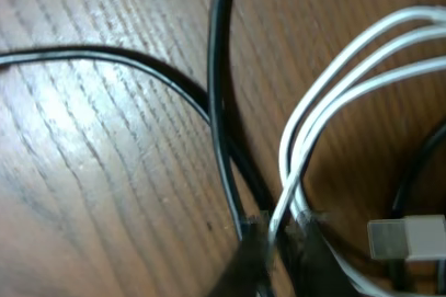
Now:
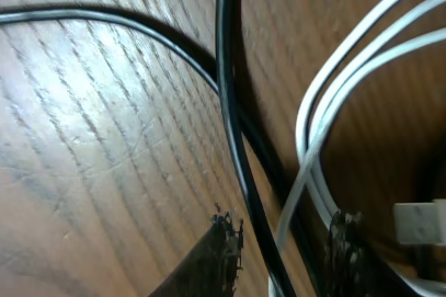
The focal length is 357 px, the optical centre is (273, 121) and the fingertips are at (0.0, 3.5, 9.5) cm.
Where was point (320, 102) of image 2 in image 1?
[300, 130]
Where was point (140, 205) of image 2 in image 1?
[138, 225]
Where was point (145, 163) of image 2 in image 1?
[142, 187]
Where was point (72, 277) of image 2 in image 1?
[72, 295]
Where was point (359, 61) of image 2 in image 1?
[334, 94]
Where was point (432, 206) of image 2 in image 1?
[401, 222]
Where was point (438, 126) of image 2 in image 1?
[405, 152]
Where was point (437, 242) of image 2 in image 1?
[406, 256]
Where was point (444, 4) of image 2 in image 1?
[405, 46]
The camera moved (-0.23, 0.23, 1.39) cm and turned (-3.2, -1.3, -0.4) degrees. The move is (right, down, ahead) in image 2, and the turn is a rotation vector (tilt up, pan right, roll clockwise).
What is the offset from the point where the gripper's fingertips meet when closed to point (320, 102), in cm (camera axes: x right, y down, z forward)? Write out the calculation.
Same point in image 1: (300, 130)
Lens distortion: small
With the camera's turn undone = (300, 130) rotated by (3.2, 1.3, 0.4) degrees = (308, 110)
Disparity in x = 308 - 320 = -12 px
Pixels from centre = 308 - 273 = 35 px
Depth = (focal length · move right - pixels from centre · move ahead) / disparity = (357 · (-0.23) - 35 · 1.39) / (-12) = (-82.11 - 48.65) / (-12) = -130.76 / (-12) = 10.9 cm
Right of the camera = (x - centre x) · depth / focal length = (320 - 273) · 10.9 / 357 = 1.4 cm
Down from the camera = (y - centre y) · depth / focal length = (102 - 121) · 10.9 / 357 = -0.6 cm
From the fingertips = (right, down, depth) - fingertips = (1.4, -0.6, 10.9) - (0.0, 3.5, 9.5) = (1.4, -4.1, 1.4) cm
Would closing now pinch that exact spot? no
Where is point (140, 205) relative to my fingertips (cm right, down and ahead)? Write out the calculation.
Same point in image 1: (138, 225)
Lens distortion: small
With the camera's turn undone = (138, 225) rotated by (3.2, 1.3, 0.4) degrees = (148, 202)
Disparity in x = 148 - 140 = 8 px, too small to triangulate
Depth by eye ≈ 12.2 cm
Right of the camera = (x - centre x) · depth / focal length = (140 - 273) · 12.2 / 357 = -4.5 cm
Down from the camera = (y - centre y) · depth / focal length = (205 - 121) · 12.2 / 357 = 2.9 cm
From the fingertips = (right, down, depth) - fingertips = (-4.5, 2.9, 12.2) - (0.0, 3.5, 9.5) = (-4.5, -0.6, 2.7) cm
Would closing now pinch that exact spot? no
